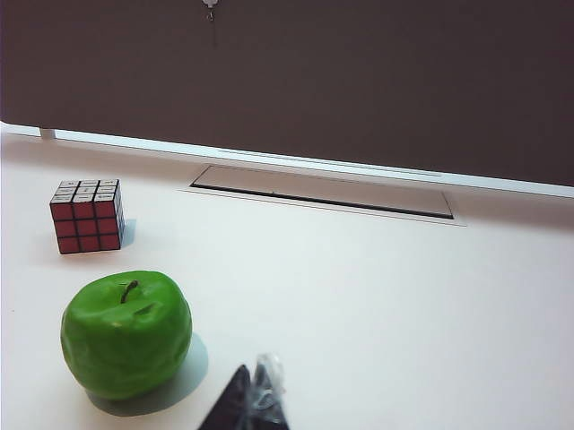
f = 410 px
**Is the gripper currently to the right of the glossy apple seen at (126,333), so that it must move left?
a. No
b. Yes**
b

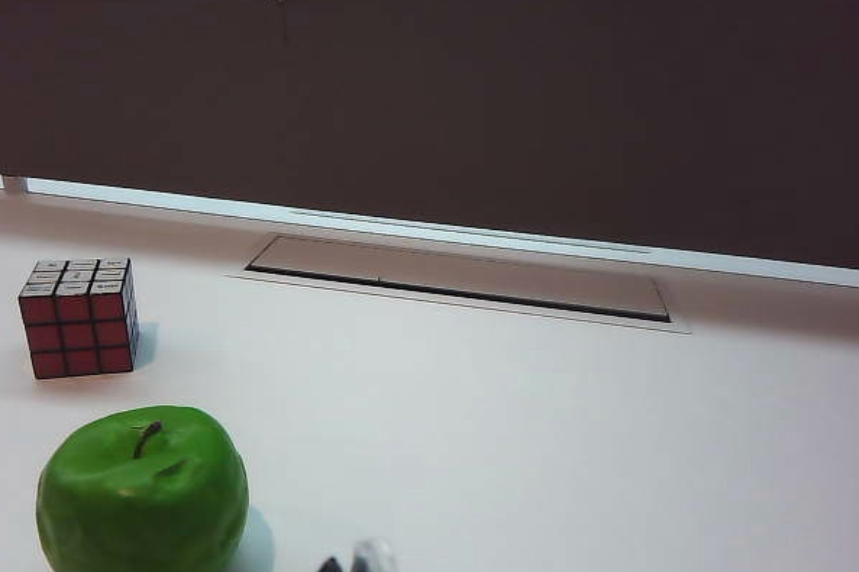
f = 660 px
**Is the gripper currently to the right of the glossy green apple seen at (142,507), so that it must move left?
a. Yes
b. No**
a

